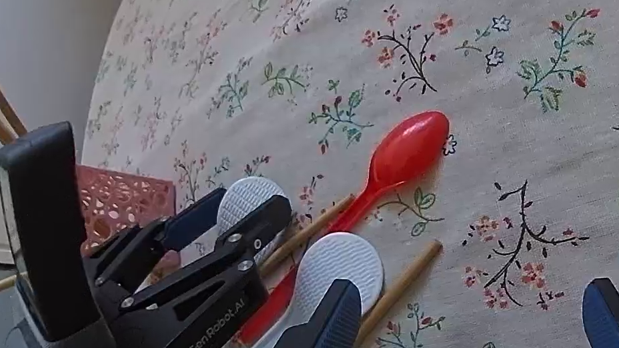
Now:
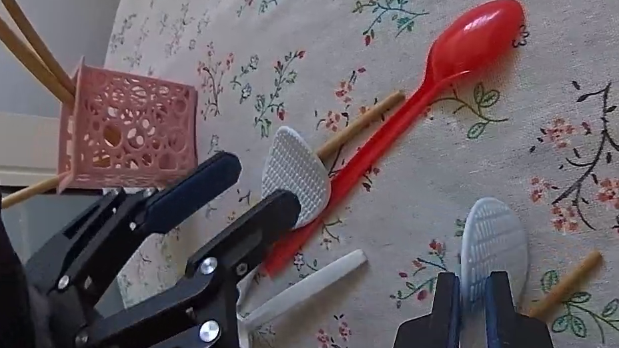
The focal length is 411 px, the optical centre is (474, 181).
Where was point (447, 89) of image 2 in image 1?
[392, 194]
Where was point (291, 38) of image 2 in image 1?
[257, 143]
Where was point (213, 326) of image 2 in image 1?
moved
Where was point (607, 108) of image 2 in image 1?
[525, 204]
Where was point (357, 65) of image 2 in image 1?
[316, 172]
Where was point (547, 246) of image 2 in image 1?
[482, 322]
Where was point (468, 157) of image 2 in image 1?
[413, 252]
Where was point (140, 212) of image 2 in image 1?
moved
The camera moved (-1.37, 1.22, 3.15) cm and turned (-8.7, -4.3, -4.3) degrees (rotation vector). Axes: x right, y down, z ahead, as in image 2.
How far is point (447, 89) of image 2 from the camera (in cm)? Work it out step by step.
In image 1: (392, 194)
Lens distortion: small
Corrected for the turn = (392, 194) rotated by (8.7, 4.3, 4.3) degrees = (425, 127)
Disparity in y = 127 − 89 = 38 px
Pixels from centre = 127 − 181 = -54 px
Depth = (focal length × move down − pixels from centre × move ahead) ÷ disparity = (411 × 1.22 − (-54) × 3.15) ÷ 38 = (501.42 − (-170.1)) ÷ 38 = 671.52 ÷ 38 = 17.7 cm
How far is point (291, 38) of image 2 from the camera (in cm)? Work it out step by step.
In image 1: (257, 143)
Lens distortion: too large to triangulate
Estimated depth ≈ 20.9 cm
